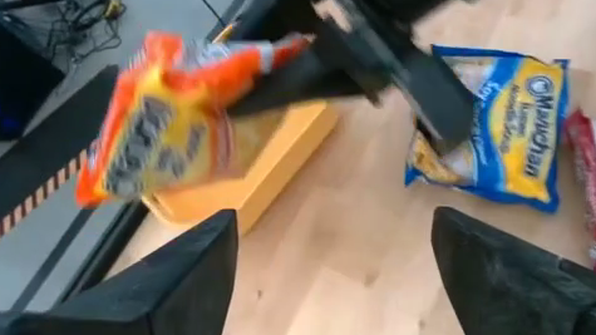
Measured from the camera, pixel <170, 8> is 218.8 centimeters away.
The range offset of pixel <98, 218> beyond pixel <206, 193> is 126.1 centimeters.
The range from the camera to pixel <171, 144> is 18.4 centimeters.
